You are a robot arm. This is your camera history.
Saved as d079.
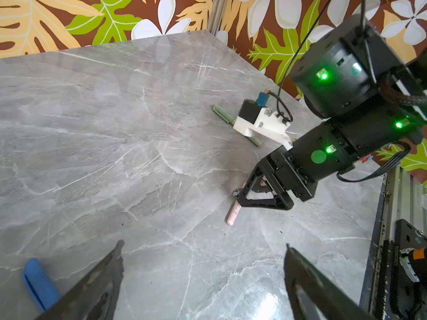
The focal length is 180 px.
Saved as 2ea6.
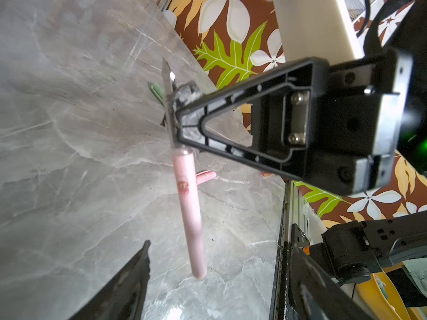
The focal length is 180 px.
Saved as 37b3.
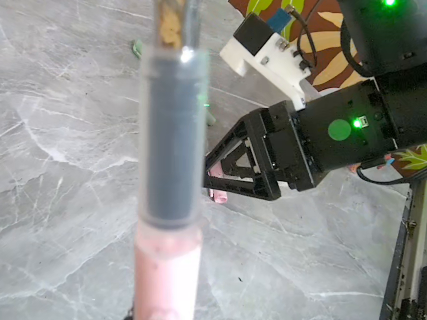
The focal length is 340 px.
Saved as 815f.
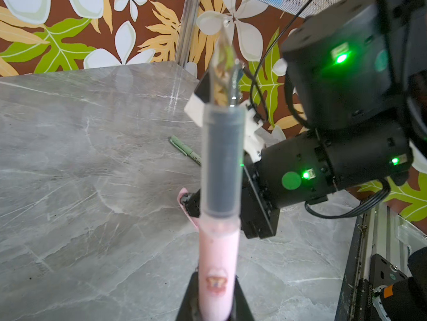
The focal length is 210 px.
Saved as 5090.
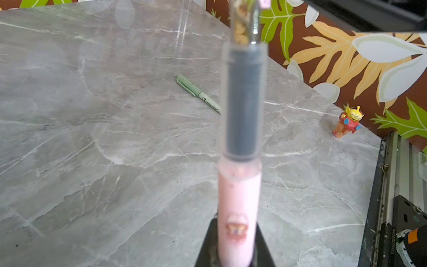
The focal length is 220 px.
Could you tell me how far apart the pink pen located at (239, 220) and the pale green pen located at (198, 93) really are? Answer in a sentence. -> Measured point to point, the pink pen located at (239, 220) and the pale green pen located at (198, 93) are 14.4 inches apart.
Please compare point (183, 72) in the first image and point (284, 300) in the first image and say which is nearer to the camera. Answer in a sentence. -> Between point (183, 72) in the first image and point (284, 300) in the first image, the lens is nearest to point (284, 300) in the first image.
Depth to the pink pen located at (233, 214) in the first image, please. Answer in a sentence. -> The distance from the camera to the pink pen located at (233, 214) in the first image comes out to 11.5 inches.
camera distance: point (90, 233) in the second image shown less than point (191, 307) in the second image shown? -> Yep
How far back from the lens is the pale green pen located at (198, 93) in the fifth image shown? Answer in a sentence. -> The distance from the camera to the pale green pen located at (198, 93) in the fifth image shown comes out to 16.3 inches.
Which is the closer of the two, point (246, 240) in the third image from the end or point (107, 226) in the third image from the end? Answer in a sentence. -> Between point (246, 240) in the third image from the end and point (107, 226) in the third image from the end, the lens is nearest to point (107, 226) in the third image from the end.
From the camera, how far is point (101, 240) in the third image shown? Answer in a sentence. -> Along the camera's viewing axis, point (101, 240) in the third image shown is 10.5 inches out.
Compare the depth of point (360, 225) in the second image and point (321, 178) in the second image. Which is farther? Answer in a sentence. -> Ranking point (360, 225) in the second image and point (321, 178) in the second image by depth, the farther comes out as point (360, 225) in the second image.
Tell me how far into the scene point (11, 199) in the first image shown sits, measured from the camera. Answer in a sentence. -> Point (11, 199) in the first image shown lies at roughly 8.3 inches from the camera.
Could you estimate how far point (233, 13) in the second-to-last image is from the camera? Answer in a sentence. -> The z-distance from the camera to point (233, 13) in the second-to-last image is 24.3 inches.
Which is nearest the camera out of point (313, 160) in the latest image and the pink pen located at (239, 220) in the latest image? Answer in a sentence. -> Of point (313, 160) in the latest image and the pink pen located at (239, 220) in the latest image, the camera is closer to the pink pen located at (239, 220) in the latest image.
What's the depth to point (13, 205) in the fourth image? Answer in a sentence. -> Seen from the camera, point (13, 205) in the fourth image lies at a depth of 10.4 inches.
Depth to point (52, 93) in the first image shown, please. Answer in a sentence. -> The z-distance from the camera to point (52, 93) in the first image shown is 12.2 inches.
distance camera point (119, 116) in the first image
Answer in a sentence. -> Point (119, 116) in the first image has a depth from the camera of 13.0 inches.
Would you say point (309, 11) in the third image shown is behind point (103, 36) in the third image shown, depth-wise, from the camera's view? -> Yep
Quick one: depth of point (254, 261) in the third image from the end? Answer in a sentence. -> The camera sees point (254, 261) in the third image from the end at a depth of 13.7 inches.
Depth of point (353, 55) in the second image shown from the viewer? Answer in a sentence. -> The estimated depth of point (353, 55) in the second image shown from the camera is 3.9 inches.
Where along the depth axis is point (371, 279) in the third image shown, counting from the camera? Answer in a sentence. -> Seen from the camera, point (371, 279) in the third image shown lies at a depth of 17.1 inches.
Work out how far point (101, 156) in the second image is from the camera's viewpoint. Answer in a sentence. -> From where the picture was taken, point (101, 156) in the second image is about 8.6 inches away.
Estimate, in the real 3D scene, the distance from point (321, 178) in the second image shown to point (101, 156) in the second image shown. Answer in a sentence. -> The segment joining point (321, 178) in the second image shown and point (101, 156) in the second image shown has a length of 8.9 inches.
